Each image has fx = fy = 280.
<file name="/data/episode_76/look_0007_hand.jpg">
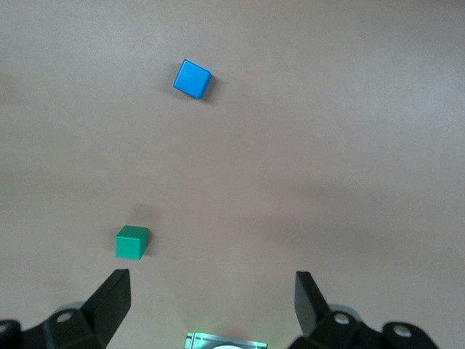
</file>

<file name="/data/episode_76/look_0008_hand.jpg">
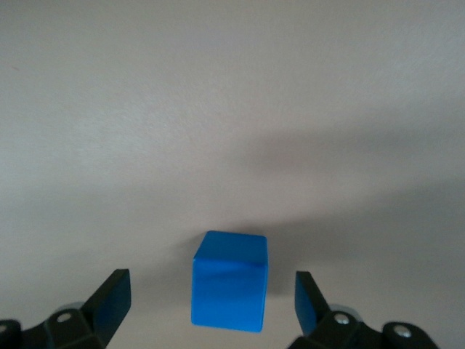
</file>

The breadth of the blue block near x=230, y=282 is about 4.9 cm.
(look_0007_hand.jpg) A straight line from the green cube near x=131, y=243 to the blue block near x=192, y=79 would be 33.4 cm long.
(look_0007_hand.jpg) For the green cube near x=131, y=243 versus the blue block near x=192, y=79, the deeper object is the green cube.
